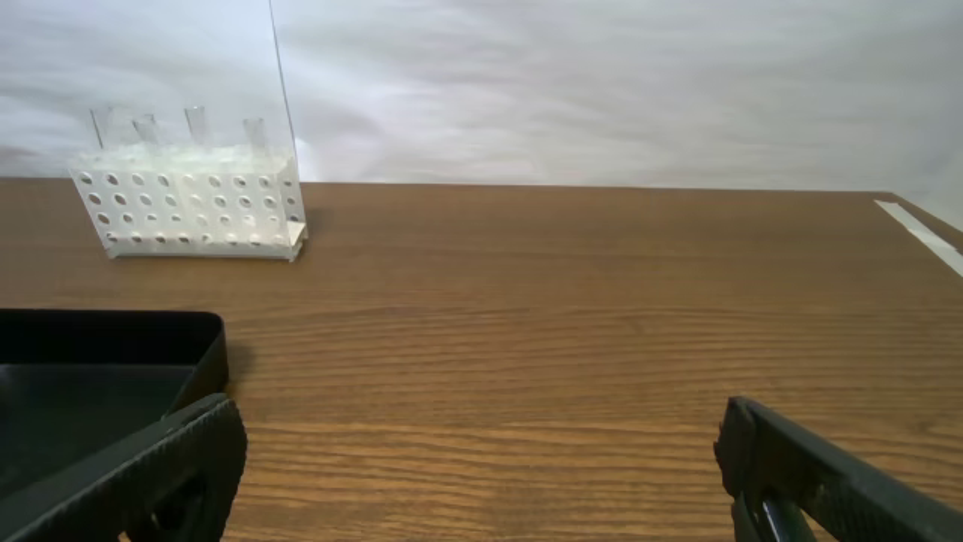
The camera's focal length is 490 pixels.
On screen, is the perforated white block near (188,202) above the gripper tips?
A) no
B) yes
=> B
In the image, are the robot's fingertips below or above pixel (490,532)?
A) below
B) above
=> B
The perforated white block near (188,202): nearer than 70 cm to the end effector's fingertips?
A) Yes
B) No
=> A
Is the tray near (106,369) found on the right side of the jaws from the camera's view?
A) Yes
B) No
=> B
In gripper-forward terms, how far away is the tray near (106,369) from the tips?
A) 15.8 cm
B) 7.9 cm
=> A
